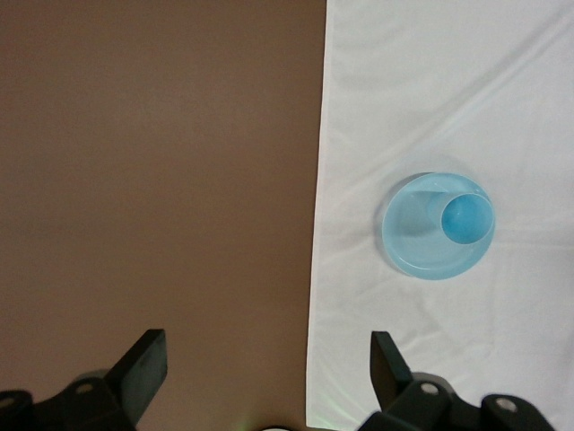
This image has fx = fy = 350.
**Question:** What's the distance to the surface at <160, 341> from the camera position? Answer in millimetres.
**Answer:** 145 mm

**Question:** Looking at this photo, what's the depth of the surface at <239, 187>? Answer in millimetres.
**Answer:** 587 mm

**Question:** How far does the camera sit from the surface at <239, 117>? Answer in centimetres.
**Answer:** 56.1 cm

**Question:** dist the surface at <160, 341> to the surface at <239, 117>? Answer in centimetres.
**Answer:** 47.0 cm

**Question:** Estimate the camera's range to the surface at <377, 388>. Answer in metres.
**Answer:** 0.136 m

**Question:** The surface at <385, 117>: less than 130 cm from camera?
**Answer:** Yes

